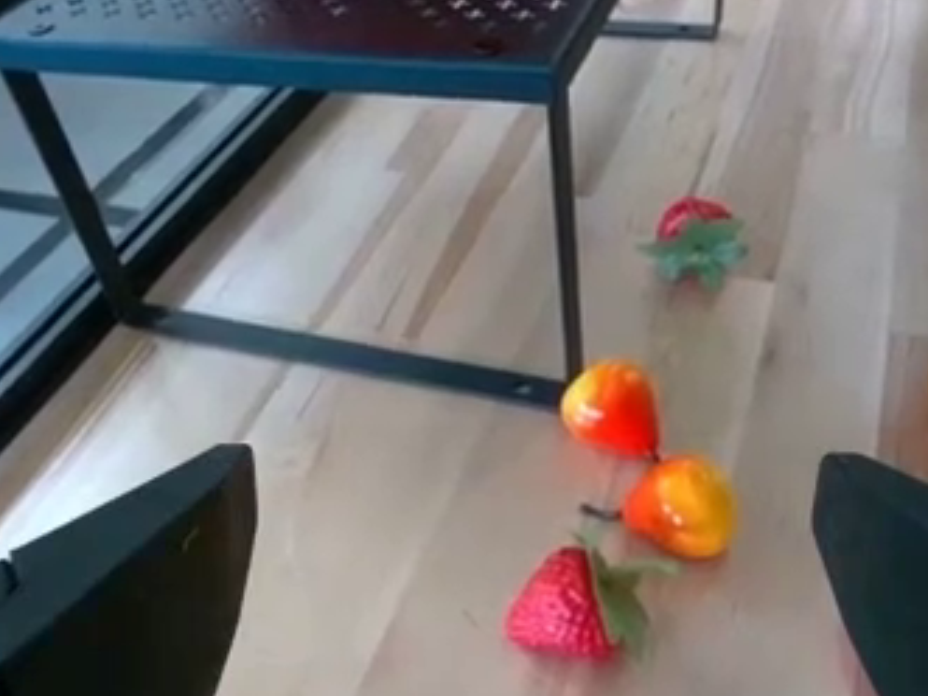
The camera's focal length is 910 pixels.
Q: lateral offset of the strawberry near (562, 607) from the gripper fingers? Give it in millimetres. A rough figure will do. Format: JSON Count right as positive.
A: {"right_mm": 17}
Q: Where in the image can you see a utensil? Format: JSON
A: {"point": null}
